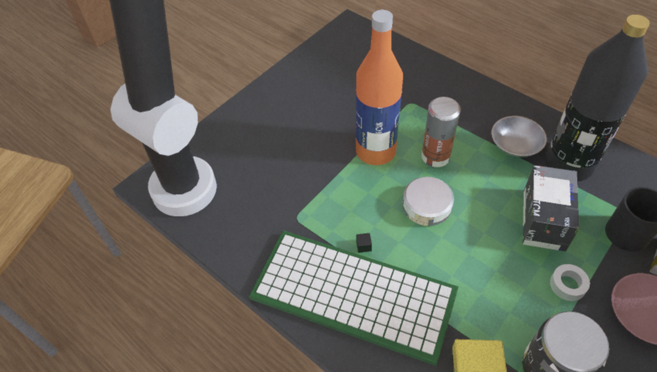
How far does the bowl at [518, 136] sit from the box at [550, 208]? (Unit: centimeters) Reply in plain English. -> The real-world distance between the box at [550, 208] and the bowl at [518, 136] is approximately 22.2 cm.
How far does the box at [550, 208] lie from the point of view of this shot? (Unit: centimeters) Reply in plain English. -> The estimated depth of the box at [550, 208] from the camera is 89.1 cm.
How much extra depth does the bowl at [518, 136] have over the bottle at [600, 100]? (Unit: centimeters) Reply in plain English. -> The additional distance from the camera to the bowl at [518, 136], beyond the bottle at [600, 100], is 21.4 cm.
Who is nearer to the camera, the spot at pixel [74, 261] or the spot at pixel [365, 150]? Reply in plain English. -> The spot at pixel [74, 261] and the spot at pixel [365, 150] differ in depth, and the closer of them is the spot at pixel [365, 150].
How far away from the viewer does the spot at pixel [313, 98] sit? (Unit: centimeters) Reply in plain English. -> In camera coordinates, the spot at pixel [313, 98] has a depth of 116.0 cm.
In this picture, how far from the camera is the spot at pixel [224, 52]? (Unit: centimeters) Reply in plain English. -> Along the camera's viewing axis, the spot at pixel [224, 52] is 265.5 cm out.
